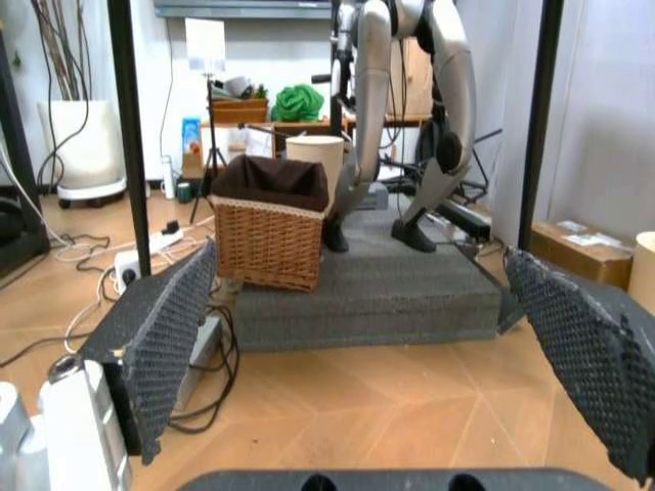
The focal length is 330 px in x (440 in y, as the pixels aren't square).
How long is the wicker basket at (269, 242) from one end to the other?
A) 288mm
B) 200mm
A)
